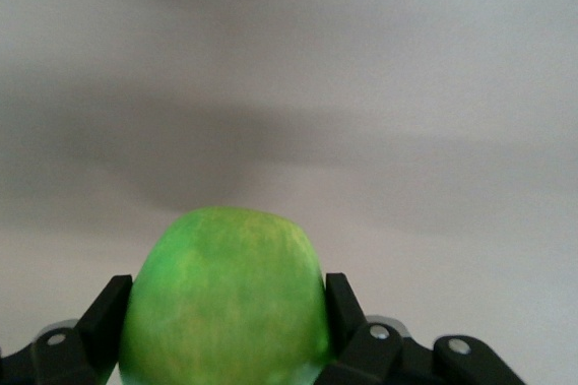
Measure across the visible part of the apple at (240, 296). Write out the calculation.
True size ≈ 6.5 cm
Opposite edges: (130, 296), (323, 296)
Size in the image = 323 − 130 = 193 px
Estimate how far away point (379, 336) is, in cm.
10.6
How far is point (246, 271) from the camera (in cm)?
12.5
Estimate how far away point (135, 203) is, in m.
0.292
